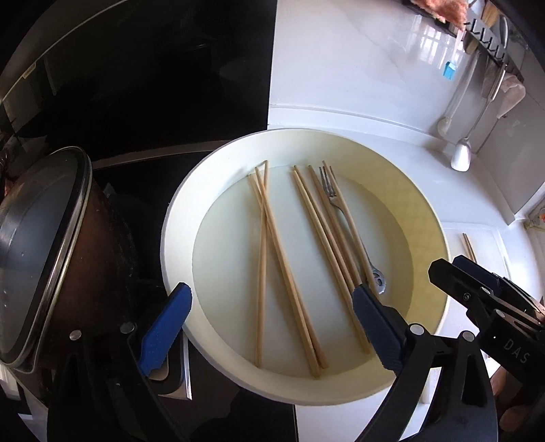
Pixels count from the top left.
Is the black cooktop located at (149, 192) in front of the wide cream bowl located at (177, 217), as seen from the camera? (Y/N)
Answer: N
Is the point at (345, 60) in front of the point at (94, 227), as seen from the camera? (Y/N)
Answer: N
Is the point at (115, 337) in front of the metal fork located at (344, 217), as seen from the camera? (Y/N)
Answer: Y
Is the point at (234, 325) in front of the point at (288, 87), as seen from the camera? (Y/N)
Answer: Y
what's the real distance the black cooktop located at (149, 192) to the wide cream bowl located at (177, 217)
Answer in meters.
Answer: ~0.149 m
What's the depth of the point at (325, 309) in this frame, in meters?
Answer: About 0.188 m from the camera.
What is the distance between the camera and the point at (344, 367), in meters?
Answer: I'd say 0.156 m.
